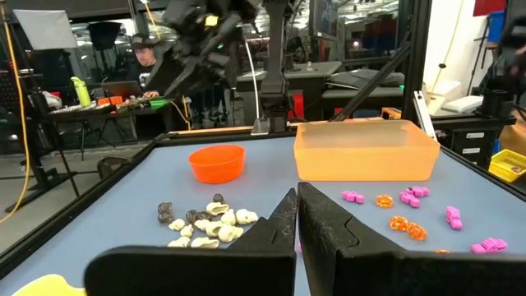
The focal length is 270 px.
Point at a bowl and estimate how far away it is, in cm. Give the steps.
Location: (219, 169)
Edge pixels: (192, 167), (243, 161)
Span in the image = sqrt((243 - 192)**2 + (167 - 161)**2) = 51 px
Actual span ~ 10.2 cm
Depth = focal length * actual span / span in the image = 270 * 10.2 / 51 = 54.0 cm
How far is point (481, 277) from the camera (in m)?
0.035
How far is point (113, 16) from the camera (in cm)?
298.1
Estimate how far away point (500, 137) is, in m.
1.217
